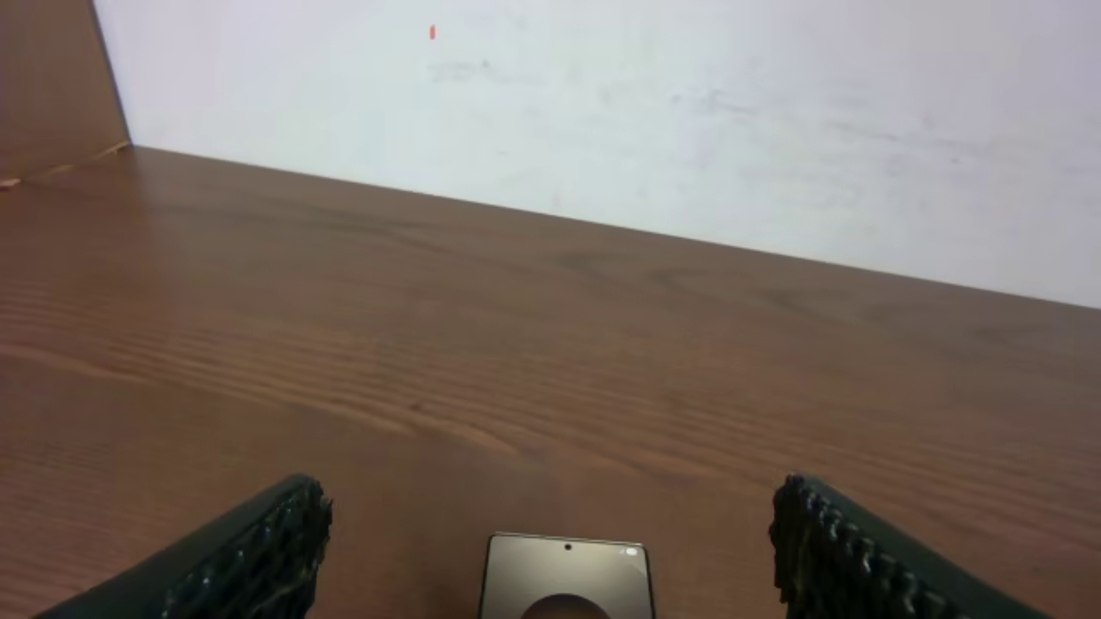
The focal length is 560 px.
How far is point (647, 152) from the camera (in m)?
0.568
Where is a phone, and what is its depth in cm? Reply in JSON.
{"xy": [556, 576], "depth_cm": 24.7}
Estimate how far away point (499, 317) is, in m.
0.433
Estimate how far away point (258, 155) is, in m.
0.617
